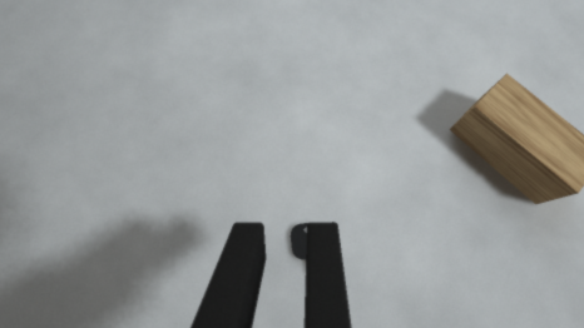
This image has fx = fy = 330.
Operator: How far sideways must you move the gripper to be aligned with the block at (528, 143)? Answer in cm. Number only. Positive means right.
Robot: 14.0
Operator: How far across, left or right, is point (275, 323) from the jaws? Answer in cm. Number only. Count right as positive.
Robot: -1.2
Operator: How far is the block at (528, 143) displaced vertically from the end effector's aim, in the end effector frame? Answer in cm. Number only. Count up as positive.
Robot: 0.9
Operator: What distance lies between point (317, 175) and the tips of the gripper? Answer in cm. Number only.
Robot: 10.4
